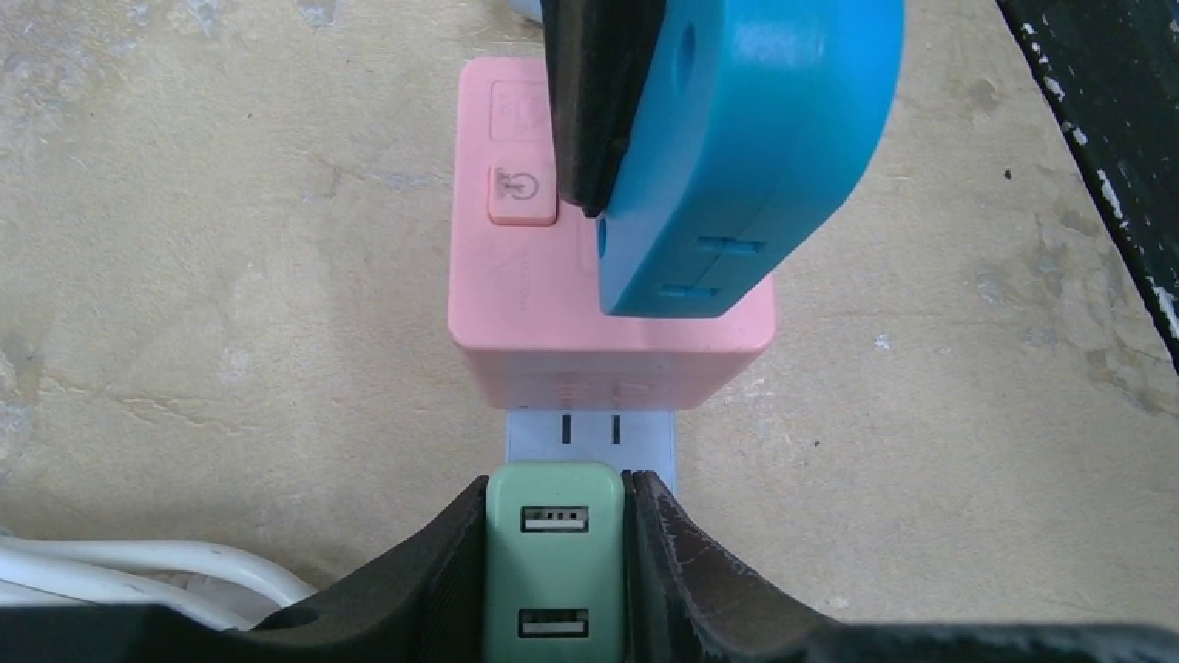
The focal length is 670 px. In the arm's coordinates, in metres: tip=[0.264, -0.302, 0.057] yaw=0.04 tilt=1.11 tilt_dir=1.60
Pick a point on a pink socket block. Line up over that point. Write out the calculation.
Pink socket block: at (556, 355)
Where the gripper would land: (570, 484)
Offset right in the picture ≈ -0.002 m
Offset up in the picture ≈ 0.019 m
Picture right, in the arm's axes = (cos(yaw), sin(yaw)) = (cos(0.04), sin(0.04)) = (0.999, 0.040)
Picture up, in the arm's axes = (-sin(yaw), cos(yaw)) = (-0.040, 0.999)
Move = offset right × picture right + offset up × picture up = -0.002 × (0.999, 0.040) + 0.019 × (-0.040, 0.999) = (-0.003, 0.019) m
New position = tip + move = (0.264, -0.302) + (-0.003, 0.019) = (0.261, -0.283) m
Length of the move = √((-0.003)² + 0.019²) = 0.019 m
Lined up before moving (within 0.02 m)? 0.019 < 0.02, so yes
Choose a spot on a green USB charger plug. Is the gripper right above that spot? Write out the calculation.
Green USB charger plug: at (553, 623)
Where the gripper would land: (570, 484)
Offset right in the picture ≈ -0.002 m
Offset up in the picture ≈ -0.027 m
Picture right, in the arm's axes = (cos(yaw), sin(yaw)) = (cos(0.04), sin(0.04)) = (0.999, 0.040)
Picture up, in the arm's axes = (-sin(yaw), cos(yaw)) = (-0.040, 0.999)
Move = offset right × picture right + offset up × picture up = -0.002 × (0.999, 0.040) + (-0.027) × (-0.040, 0.999) = (-0.001, -0.027) m
New position = tip + move = (0.264, -0.302) + (-0.001, -0.027) = (0.263, -0.329) m
Length of the move = √((-0.001)² + (-0.027)²) = 0.027 m
Lined up (within 0.02 m)? 0.027 ≥ 0.02, so no
